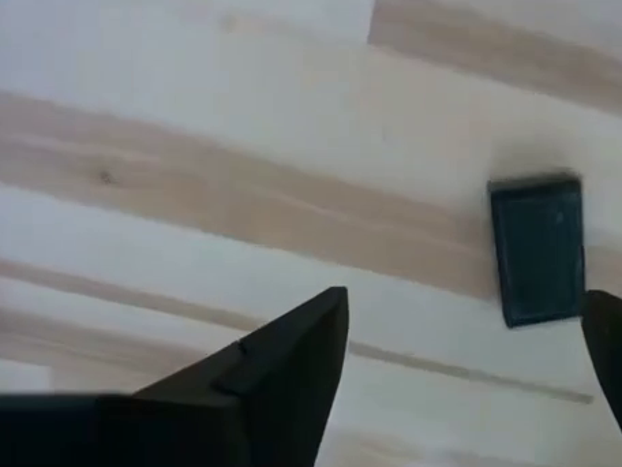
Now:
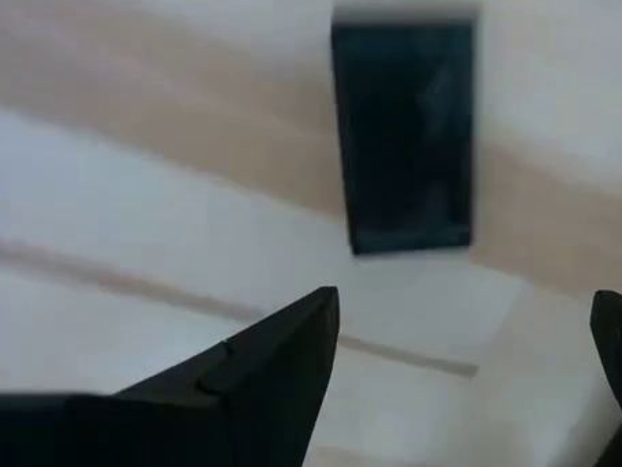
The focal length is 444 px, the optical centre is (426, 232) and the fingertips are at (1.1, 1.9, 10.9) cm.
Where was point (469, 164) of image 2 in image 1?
[583, 263]
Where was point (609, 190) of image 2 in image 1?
out of view
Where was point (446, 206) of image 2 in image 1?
[569, 291]
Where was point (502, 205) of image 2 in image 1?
[606, 281]
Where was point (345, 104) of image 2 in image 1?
[504, 240]
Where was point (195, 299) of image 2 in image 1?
[401, 357]
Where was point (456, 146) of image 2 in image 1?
[575, 257]
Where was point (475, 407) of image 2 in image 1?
[588, 425]
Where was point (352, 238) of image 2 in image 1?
[505, 315]
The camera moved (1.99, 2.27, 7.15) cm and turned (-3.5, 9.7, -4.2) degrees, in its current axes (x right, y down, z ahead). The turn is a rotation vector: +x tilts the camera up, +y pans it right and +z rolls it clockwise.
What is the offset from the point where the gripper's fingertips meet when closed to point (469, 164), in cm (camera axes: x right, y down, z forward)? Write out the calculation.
In image 1: (583, 263)
Lens distortion: small
Corrected for the turn = (583, 263) rotated by (3.5, -9.7, 4.2) degrees = (501, 243)
Parallax in y = 243 - 164 = 79 px
Pixels from centre = 243 - 232 = 11 px
Depth = (focal length * move down - pixels from centre * move ahead) / parallax = (444 * 2.27 - 11 * 7.15) / 79 = (1007.88 - 78.65) / 79 = 929.23 / 79 = 11.8 cm
Right of the camera = (x - centre x) * depth / focal length = (469 - 426) * 11.8 / 444 = 1.1 cm
Down from the camera = (y - centre y) * depth / focal length = (164 - 232) * 11.8 / 444 = -1.8 cm
Offset = (right, down, depth) - fingertips = (1.1, -1.8, 11.8) - (1.1, 1.9, 10.9) = (0.0, -3.7, 0.9) cm
Between the fingers? no
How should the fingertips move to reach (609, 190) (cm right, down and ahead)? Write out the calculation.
In image 1: out of view, so can't triangulate
Estimated depth ~ 14.3 cm
Right of the camera = (x - centre x) * depth / focal length = (609 - 426) * 14.3 / 444 = 5.9 cm
Down from the camera = (y - centre y) * depth / focal length = (190 - 232) * 14.3 / 444 = -1.4 cm
Offset = (right, down, depth) - fingertips = (5.9, -1.4, 14.3) - (1.1, 1.9, 10.9) = (4.8, -3.3, 3.4) cm
Between the fingers? no
